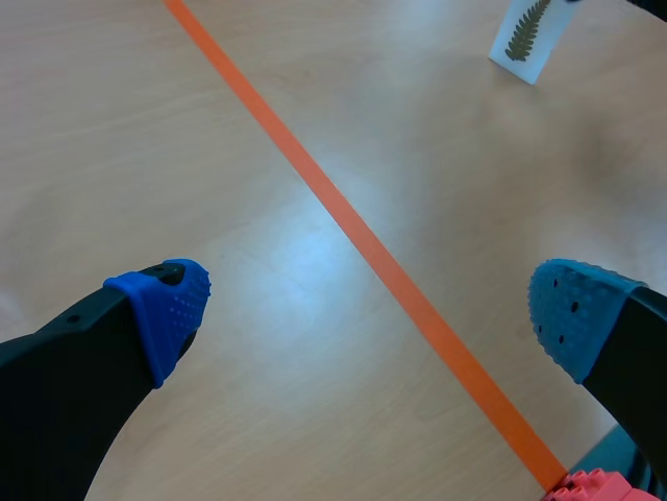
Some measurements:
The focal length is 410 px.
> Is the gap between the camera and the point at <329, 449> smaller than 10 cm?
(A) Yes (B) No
(B)
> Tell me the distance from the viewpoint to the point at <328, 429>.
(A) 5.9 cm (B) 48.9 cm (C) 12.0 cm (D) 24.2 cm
(D)
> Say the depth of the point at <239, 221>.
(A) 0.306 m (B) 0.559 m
(A)
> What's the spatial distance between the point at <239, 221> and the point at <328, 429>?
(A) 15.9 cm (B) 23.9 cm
(A)
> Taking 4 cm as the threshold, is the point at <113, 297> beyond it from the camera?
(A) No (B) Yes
(B)
